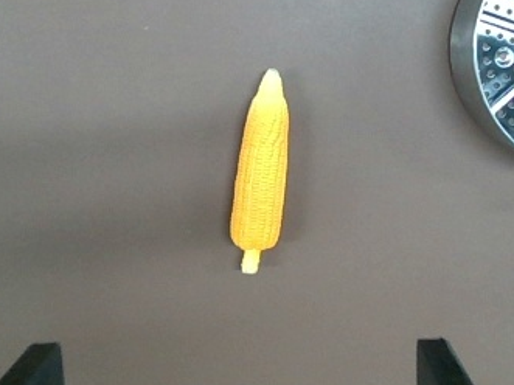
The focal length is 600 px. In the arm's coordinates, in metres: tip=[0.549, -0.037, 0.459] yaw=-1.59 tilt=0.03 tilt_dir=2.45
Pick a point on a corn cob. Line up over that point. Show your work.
Corn cob: at (260, 169)
Going straight down, the gripper lands at: (275, 131)
Gap right in the picture ≈ -0.015 m
Gap up in the picture ≈ -0.037 m
Picture right, in the arm's axes = (cos(yaw), sin(yaw)) = (cos(-1.59), sin(-1.59)) = (-0.019, -1.000)
Picture up, in the arm's axes = (-sin(yaw), cos(yaw)) = (1.000, -0.019)
Move = gap right * picture right + gap up * picture up = -0.015 * (-0.019, -1.000) + (-0.037) * (1.000, -0.019) = (-0.037, 0.016) m
Goal = tip + move = (0.549, -0.037) + (-0.037, 0.016) = (0.512, -0.021) m
Distance to move = sqrt((-0.037)^2 + 0.016^2) = 0.040 m
Lined up before moving (within 0.02 m)? 0.040 >= 0.02, so no
